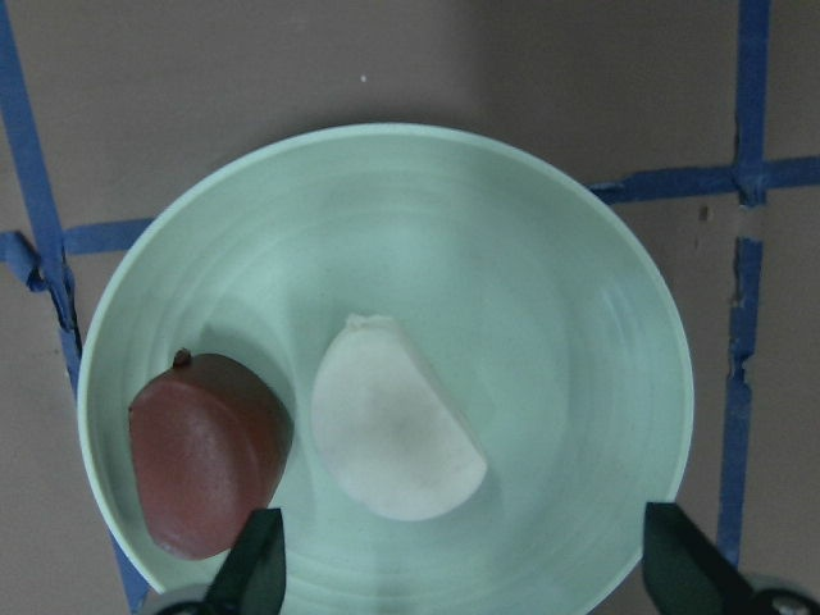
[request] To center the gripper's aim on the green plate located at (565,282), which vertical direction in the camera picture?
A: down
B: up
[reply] B
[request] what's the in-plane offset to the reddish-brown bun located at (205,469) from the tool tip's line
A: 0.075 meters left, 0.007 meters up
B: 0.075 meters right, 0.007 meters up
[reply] A
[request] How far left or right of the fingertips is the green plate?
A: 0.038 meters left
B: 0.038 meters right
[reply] B
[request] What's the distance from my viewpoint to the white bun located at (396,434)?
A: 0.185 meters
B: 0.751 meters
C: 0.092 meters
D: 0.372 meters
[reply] A
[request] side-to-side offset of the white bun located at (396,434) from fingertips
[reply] 0.018 meters left
